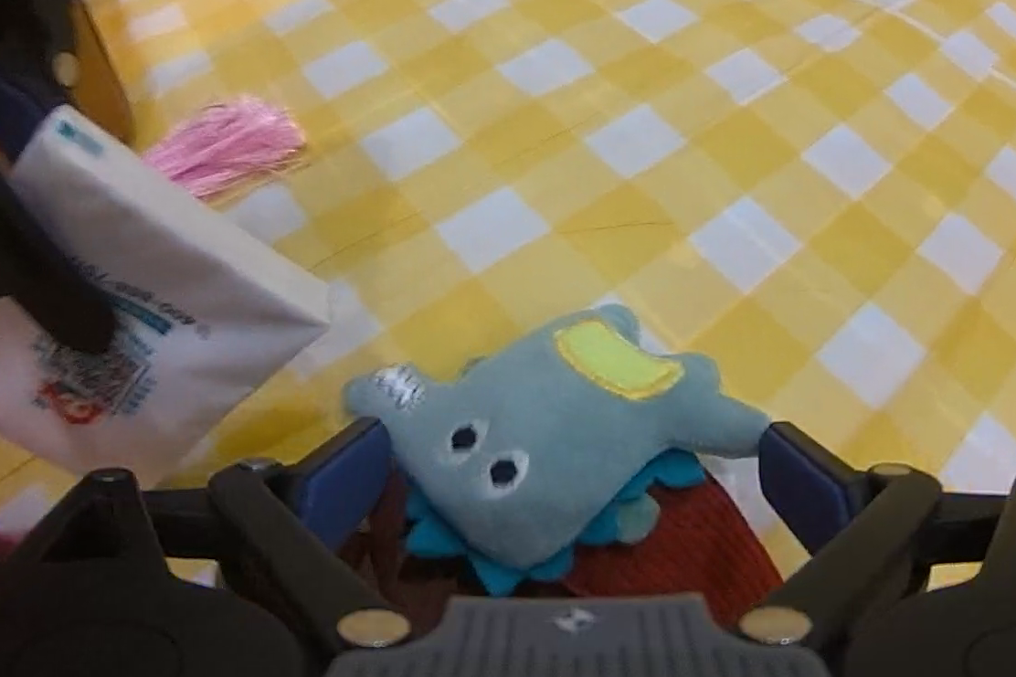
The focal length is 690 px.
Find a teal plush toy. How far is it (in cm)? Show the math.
Position in the image: (539, 454)
Edges: (412, 490), (732, 398)
Span in pixels = √((732 - 412)² + (490 - 398)²) = 333 px
Physical span ≈ 7.8 cm
Distance from the camera = focal length · physical span / span in pixels = 690 · 7.8 / 333 = 16.2 cm
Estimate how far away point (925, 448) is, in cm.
18.5
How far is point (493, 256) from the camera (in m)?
0.217
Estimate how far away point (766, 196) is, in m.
0.237
